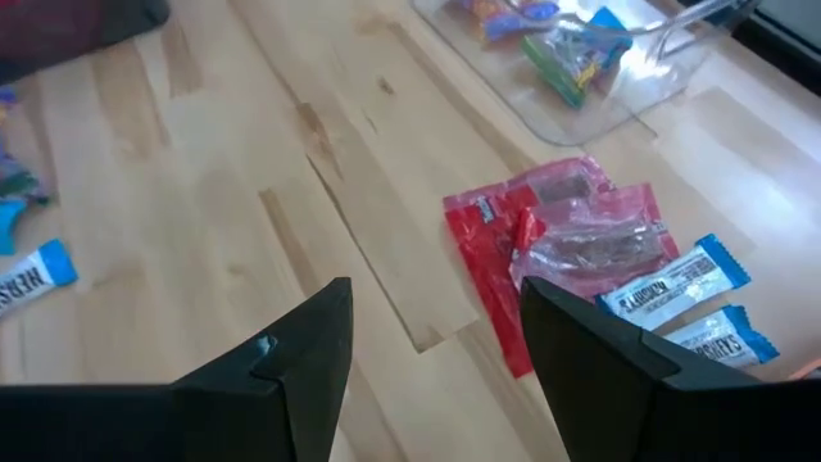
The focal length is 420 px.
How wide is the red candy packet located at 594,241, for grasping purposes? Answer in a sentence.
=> The width of the red candy packet located at 594,241 is 0.062m.
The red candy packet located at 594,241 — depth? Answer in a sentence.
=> The red candy packet located at 594,241 lies at roughly 0.258m from the camera.
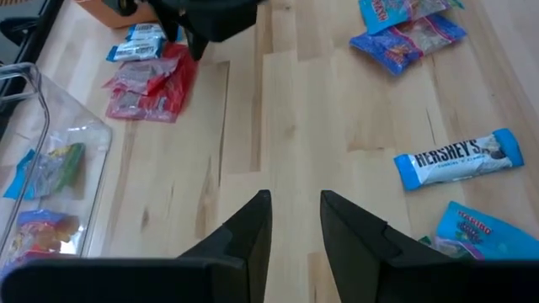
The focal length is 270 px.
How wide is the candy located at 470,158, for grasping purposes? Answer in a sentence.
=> The width of the candy located at 470,158 is 0.030m.
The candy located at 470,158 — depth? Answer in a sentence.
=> The candy located at 470,158 lies at roughly 0.224m from the camera.
